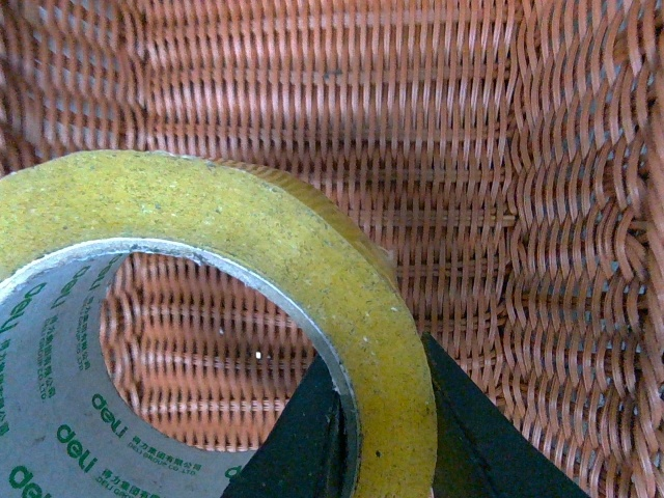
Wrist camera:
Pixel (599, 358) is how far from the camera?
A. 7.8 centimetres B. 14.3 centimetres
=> B.
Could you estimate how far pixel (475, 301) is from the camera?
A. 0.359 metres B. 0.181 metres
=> B.
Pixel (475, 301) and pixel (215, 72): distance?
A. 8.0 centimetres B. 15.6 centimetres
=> B.
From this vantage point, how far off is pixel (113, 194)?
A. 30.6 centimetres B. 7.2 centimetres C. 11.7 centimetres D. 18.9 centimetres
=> B.
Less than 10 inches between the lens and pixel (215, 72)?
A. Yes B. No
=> A.
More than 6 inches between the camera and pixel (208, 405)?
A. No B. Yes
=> B.
